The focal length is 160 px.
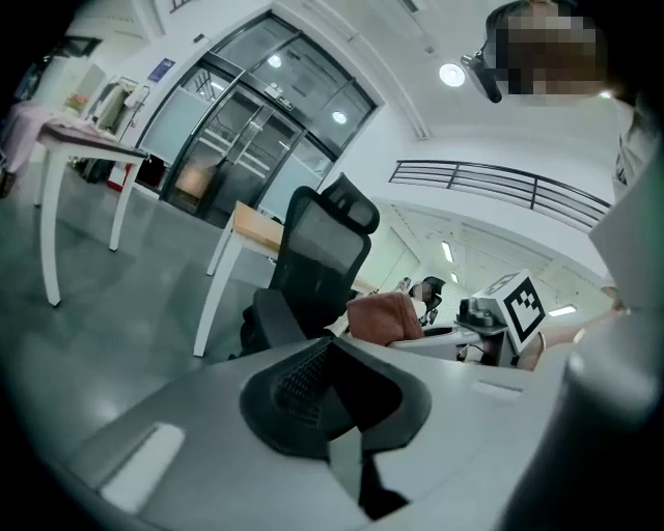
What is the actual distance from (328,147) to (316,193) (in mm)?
3089

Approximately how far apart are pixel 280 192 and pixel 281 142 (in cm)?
94.5

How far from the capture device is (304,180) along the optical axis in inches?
117.33

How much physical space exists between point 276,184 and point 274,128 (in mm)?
1052

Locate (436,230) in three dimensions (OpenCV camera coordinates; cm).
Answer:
(267.0, -80.1, 352.7)

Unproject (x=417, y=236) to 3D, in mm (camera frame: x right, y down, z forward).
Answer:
(2862, -837, 4795)

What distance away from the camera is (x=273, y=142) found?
7.686ft

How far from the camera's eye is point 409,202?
2.806 metres

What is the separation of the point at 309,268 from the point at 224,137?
298.9 cm

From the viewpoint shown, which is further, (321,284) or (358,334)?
(321,284)

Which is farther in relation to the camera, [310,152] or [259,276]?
[310,152]

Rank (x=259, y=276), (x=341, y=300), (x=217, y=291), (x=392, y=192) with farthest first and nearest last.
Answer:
1. (x=392, y=192)
2. (x=259, y=276)
3. (x=341, y=300)
4. (x=217, y=291)

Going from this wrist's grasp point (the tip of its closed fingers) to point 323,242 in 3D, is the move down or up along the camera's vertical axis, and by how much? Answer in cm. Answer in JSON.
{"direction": "up", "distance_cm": 13.7}

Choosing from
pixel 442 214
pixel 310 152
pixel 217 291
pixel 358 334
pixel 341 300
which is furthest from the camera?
pixel 310 152

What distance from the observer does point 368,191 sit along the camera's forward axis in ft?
11.344

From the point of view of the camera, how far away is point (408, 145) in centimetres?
343.4

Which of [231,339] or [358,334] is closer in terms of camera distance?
[358,334]

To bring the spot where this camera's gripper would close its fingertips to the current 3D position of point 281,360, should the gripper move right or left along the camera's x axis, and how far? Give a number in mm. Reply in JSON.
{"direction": "left", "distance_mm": 34}

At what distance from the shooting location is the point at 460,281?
5029 millimetres

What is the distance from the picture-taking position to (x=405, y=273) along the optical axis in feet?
19.595

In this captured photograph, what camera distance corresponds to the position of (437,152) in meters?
2.824

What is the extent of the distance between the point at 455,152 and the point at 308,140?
3.173 m

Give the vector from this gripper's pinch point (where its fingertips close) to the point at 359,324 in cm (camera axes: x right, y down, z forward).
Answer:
(2.7, 2.4, 7.6)

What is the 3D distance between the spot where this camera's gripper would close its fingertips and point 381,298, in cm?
9.3

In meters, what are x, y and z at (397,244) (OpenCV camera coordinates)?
(2.177, -0.587, 4.883)

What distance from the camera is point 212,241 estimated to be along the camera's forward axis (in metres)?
1.886

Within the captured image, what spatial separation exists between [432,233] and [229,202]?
4587 mm
